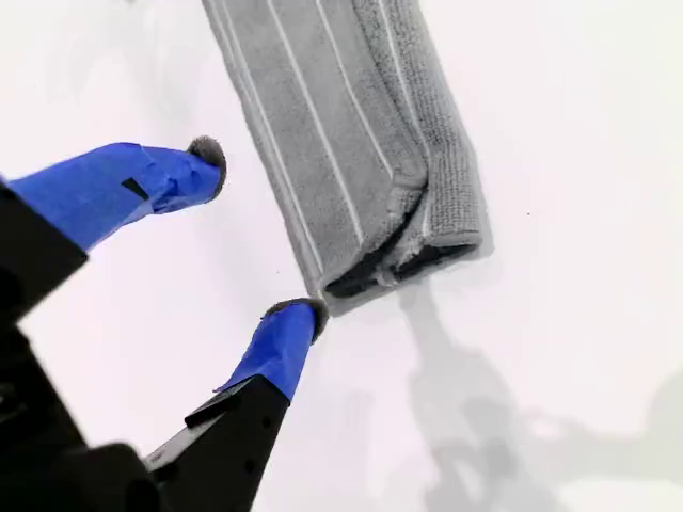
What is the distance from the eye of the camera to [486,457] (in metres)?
0.195

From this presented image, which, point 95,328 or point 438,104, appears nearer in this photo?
point 438,104

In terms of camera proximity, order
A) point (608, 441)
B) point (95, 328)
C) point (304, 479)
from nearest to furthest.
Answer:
1. point (608, 441)
2. point (304, 479)
3. point (95, 328)

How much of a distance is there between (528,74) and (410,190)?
0.202 feet

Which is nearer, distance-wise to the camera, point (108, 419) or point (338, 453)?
point (338, 453)

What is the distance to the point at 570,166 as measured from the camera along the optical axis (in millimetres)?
175

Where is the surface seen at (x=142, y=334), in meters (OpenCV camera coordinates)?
(-0.134, 0.052, 0.319)

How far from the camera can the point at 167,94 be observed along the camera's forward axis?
29.1 cm

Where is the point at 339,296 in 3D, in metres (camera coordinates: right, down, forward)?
(-0.003, 0.019, 0.226)

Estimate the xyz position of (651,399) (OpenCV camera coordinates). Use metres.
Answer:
(0.105, 0.050, 0.166)

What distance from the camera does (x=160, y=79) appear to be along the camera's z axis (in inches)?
11.50

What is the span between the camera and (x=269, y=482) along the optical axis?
0.857 feet

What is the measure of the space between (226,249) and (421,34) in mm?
152

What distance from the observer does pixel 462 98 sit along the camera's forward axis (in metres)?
0.198

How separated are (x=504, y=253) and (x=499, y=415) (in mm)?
64

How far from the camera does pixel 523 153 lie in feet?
0.606

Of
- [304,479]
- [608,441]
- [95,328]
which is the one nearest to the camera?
[608,441]

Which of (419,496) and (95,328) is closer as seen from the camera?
(419,496)

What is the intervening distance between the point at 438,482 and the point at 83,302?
0.911ft

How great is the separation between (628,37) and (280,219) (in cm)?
16.4

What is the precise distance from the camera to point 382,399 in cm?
22.0

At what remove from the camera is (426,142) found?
7.53 inches

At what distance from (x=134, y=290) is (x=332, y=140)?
0.186 metres
